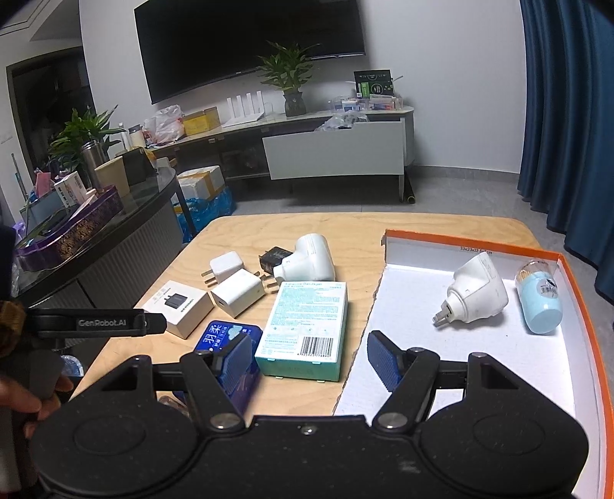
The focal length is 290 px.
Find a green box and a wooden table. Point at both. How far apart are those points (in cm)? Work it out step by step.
Green box: at (302, 326), depth ≈ 24.8 cm
Wooden table: at (345, 227), depth ≈ 43.8 cm
Difference across the image ≈ 13.2 cm
Depth difference = 43.8 - 24.8 = 19.0 cm
Straight-line distance = sqrt(difference across the image^2 + depth difference^2) = sqrt(13.2^2 + 19.0^2) = 23.1 cm
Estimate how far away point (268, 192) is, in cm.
159.5
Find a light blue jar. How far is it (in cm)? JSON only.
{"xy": [541, 303], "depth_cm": 20.2}
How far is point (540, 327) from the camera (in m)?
0.21
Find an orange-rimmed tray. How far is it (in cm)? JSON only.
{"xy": [524, 364], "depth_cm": 19.8}
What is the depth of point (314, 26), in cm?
105.0
